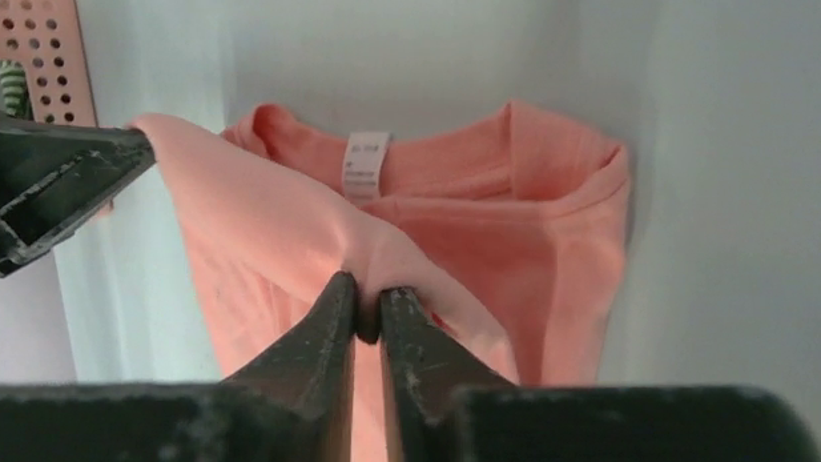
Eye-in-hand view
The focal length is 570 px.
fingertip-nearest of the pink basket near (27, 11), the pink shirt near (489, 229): the pink shirt
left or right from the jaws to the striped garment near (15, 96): left
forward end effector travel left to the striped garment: 26 cm
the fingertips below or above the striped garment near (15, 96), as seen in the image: below
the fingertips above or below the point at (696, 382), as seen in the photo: above
